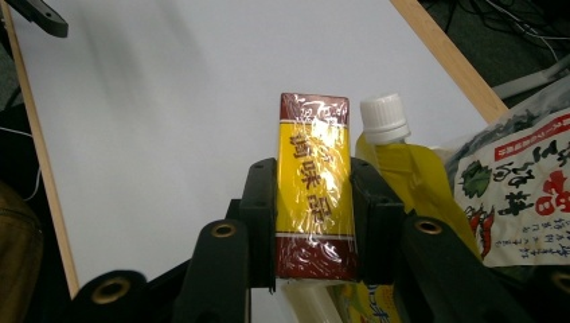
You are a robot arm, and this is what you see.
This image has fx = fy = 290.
Can you estimate how wide the white screw cap actually is, in mm?
19 mm
